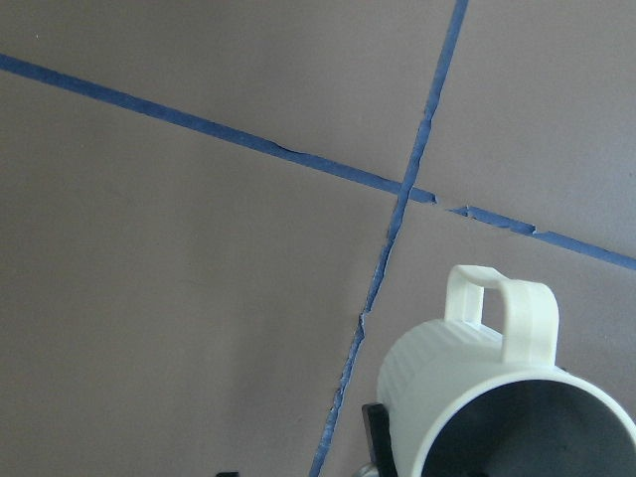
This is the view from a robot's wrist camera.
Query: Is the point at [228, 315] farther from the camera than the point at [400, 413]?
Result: yes
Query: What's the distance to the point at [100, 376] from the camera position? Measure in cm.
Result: 34 cm
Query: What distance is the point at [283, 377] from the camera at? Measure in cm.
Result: 37 cm
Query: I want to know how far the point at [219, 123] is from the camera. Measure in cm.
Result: 34 cm
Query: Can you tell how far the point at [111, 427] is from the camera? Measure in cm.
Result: 35 cm
